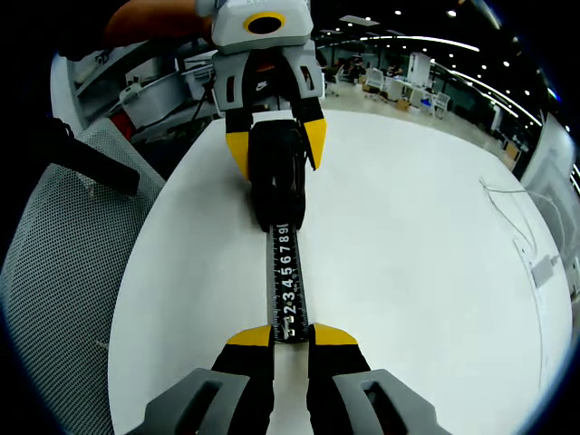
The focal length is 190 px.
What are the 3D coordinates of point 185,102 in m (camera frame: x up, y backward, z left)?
(0.866, -0.936, 0.729)

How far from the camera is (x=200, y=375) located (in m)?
0.05

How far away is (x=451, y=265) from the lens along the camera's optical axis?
0.449 feet

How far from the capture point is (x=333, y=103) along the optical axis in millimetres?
2518

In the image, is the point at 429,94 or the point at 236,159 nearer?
the point at 236,159

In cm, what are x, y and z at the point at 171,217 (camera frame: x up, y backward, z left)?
(1.4, -18.4, 13.5)

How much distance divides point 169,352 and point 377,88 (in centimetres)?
476.0

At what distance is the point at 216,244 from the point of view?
0.16 metres

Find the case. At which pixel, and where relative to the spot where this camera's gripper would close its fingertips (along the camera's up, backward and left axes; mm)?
[278,173], offset (108, -25, 15)

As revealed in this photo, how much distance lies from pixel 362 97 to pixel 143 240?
13.344 ft

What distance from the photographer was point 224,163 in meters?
0.25

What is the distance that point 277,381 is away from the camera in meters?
0.10

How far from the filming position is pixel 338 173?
0.709ft

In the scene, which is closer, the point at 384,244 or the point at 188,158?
the point at 384,244

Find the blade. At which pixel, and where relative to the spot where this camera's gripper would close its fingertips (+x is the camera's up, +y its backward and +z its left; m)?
[285,284], offset (0.023, -0.009, 0.009)

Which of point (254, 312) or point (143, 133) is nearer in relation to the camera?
point (254, 312)

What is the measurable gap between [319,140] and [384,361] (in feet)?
0.61

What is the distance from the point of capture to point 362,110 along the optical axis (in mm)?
2368

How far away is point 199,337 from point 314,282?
0.10 metres
